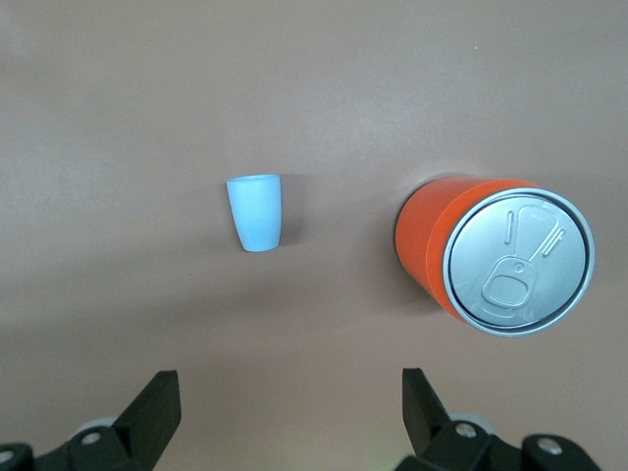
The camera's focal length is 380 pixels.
To put a marker next to the light-blue cup on the side nearest the grey pull-tab lid, should it go on the left or right of the light-blue cup in the photo?
Answer:
Right
If the image were mirrored left-to-right, which side would the grey pull-tab lid be on relative to the light-blue cup, left or right?
Answer:
Left
If the image is read out row by row starting from the top, is the light-blue cup reached before the grey pull-tab lid?
Answer:
Yes
